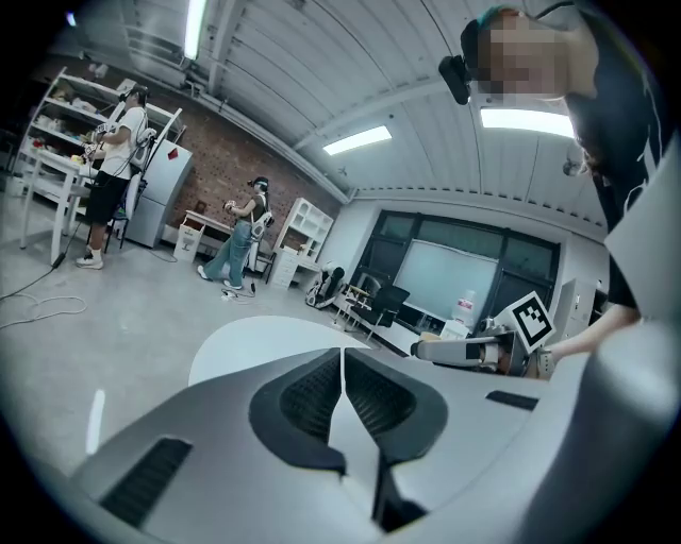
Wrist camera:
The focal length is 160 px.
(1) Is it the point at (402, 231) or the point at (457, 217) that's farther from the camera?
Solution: the point at (402, 231)
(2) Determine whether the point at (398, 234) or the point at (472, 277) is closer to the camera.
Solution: the point at (472, 277)
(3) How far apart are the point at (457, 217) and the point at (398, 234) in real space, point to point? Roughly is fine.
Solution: 1.2 m
